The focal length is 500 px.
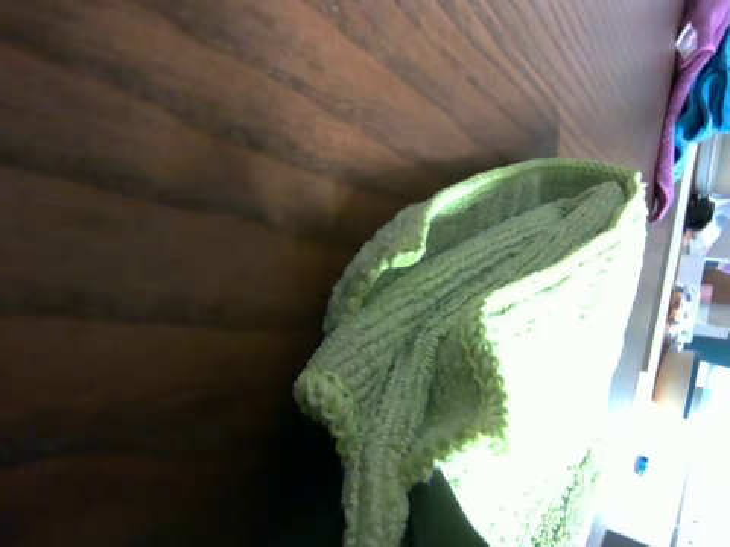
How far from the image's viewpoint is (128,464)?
61mm

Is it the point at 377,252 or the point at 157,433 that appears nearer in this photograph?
the point at 157,433

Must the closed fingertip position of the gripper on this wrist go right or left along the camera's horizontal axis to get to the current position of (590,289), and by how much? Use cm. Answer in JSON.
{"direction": "right", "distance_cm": 4.5}

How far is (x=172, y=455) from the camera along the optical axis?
6.6 centimetres

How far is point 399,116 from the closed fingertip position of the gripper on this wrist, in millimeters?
65

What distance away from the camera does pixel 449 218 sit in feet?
0.330

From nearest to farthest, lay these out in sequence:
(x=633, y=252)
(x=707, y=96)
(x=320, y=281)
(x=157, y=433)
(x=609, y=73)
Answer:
(x=157, y=433)
(x=320, y=281)
(x=633, y=252)
(x=609, y=73)
(x=707, y=96)

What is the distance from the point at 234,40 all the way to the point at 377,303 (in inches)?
1.76

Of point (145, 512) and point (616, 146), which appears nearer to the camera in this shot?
point (145, 512)

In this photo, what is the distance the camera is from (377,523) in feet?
0.208

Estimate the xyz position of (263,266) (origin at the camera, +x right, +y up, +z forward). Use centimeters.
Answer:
(-1.5, 0.1, 7.4)

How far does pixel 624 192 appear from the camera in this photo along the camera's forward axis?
0.350 ft

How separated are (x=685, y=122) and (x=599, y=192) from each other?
49.8 cm

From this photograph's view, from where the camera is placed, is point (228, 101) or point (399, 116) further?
point (399, 116)

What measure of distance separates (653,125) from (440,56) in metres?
0.413

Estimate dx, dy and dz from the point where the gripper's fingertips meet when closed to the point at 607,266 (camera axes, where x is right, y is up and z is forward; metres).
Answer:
(0.049, 0.035, 0.004)

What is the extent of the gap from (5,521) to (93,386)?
0.015m

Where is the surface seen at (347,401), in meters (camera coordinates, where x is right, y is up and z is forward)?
(-0.003, -0.019, 0.072)

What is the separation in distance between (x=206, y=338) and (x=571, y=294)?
65 millimetres

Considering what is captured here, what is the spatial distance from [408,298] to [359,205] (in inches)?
0.80

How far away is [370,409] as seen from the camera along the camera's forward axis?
0.074m

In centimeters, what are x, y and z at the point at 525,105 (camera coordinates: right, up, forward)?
(5.1, 5.3, 15.5)

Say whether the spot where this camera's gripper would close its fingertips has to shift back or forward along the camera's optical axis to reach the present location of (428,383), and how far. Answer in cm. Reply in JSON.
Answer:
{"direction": "back", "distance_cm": 1.9}

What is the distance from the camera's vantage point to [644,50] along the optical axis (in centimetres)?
33.0

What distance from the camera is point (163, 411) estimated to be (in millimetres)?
64

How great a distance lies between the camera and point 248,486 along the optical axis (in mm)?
80

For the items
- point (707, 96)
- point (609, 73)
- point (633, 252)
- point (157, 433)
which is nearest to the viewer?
point (157, 433)
